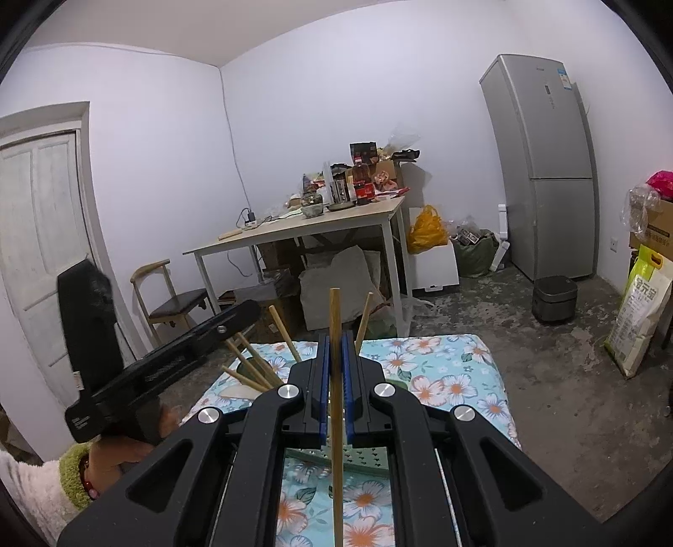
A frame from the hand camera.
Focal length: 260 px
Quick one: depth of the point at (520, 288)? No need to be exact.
5 feet
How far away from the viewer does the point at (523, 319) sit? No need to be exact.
4 feet
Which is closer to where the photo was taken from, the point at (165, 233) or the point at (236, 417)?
The point at (236, 417)
